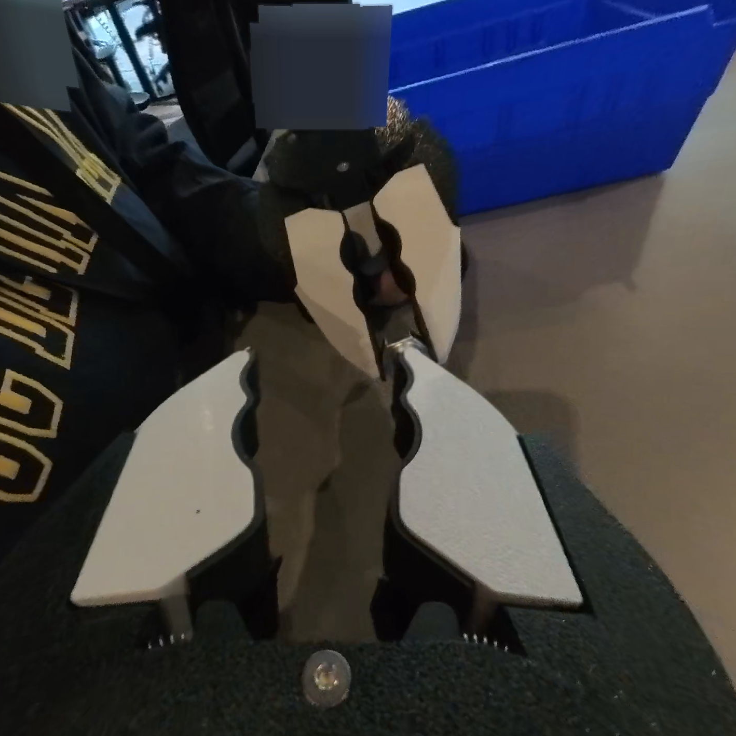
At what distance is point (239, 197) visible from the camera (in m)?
0.30

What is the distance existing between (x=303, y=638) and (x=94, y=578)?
0.14 m

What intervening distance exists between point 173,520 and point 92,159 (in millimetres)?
262

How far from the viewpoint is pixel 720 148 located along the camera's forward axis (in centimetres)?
37.2

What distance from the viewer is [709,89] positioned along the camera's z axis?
309 mm

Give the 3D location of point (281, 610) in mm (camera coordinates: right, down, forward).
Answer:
(-40, 107, 174)

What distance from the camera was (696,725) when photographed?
50 mm

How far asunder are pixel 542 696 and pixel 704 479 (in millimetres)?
193

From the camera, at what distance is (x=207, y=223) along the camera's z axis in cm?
29.9

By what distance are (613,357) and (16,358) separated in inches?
11.20

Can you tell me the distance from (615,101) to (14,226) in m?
0.36

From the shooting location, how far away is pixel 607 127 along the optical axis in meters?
0.32

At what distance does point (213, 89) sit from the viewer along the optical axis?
0.94m

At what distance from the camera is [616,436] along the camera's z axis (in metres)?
0.21

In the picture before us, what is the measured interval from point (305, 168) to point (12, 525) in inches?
7.53

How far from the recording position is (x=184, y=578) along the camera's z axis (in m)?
0.06

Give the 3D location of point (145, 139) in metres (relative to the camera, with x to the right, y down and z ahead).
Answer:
(-0.175, -0.176, 0.317)

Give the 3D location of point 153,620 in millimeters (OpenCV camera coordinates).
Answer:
(-31, 37, 55)
